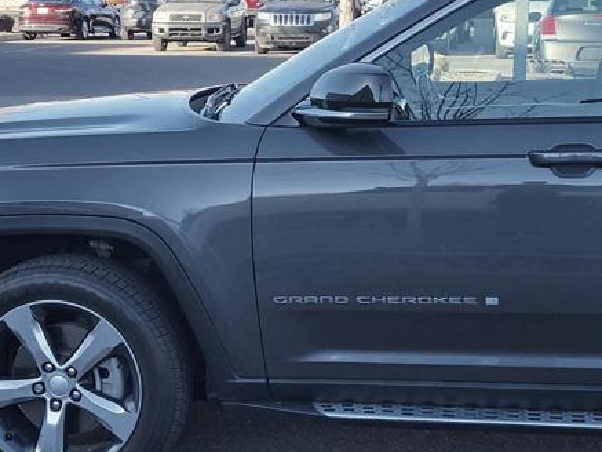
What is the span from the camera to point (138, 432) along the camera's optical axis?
355 cm

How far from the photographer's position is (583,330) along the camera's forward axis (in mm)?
3336

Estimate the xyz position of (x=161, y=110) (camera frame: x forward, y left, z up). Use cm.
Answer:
(388, 52, 43)

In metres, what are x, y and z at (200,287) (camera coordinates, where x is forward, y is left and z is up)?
(3.44, 0.33, -0.20)

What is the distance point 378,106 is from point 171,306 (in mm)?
1023

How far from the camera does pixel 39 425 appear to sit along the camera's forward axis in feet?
12.4

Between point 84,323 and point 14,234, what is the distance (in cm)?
39

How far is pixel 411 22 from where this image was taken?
3.47 metres

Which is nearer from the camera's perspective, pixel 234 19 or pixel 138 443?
pixel 138 443

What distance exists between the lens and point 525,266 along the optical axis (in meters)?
3.30

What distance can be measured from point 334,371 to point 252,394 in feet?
0.98

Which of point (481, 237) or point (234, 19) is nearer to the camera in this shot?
point (481, 237)

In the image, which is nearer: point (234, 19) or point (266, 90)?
point (266, 90)

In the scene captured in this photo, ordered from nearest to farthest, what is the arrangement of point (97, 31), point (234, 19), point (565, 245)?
point (565, 245) < point (234, 19) < point (97, 31)

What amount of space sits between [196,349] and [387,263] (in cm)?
80

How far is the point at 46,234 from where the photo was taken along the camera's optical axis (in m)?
3.57

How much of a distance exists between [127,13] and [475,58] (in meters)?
28.7

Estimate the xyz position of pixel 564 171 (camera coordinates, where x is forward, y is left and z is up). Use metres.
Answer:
(3.26, -0.83, 0.17)

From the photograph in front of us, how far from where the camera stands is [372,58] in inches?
138

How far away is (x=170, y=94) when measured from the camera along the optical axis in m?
4.43

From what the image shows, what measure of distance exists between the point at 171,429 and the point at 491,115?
1.53 meters

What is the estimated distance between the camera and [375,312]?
134 inches

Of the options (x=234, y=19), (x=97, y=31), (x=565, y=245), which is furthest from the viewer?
(x=97, y=31)
